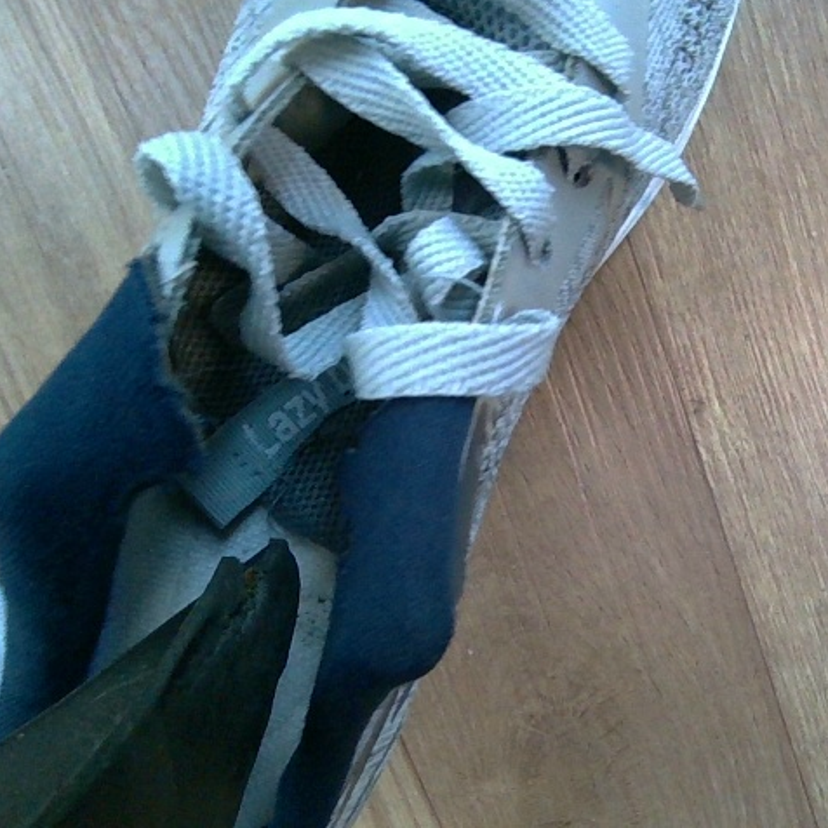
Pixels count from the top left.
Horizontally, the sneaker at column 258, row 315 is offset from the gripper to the left.
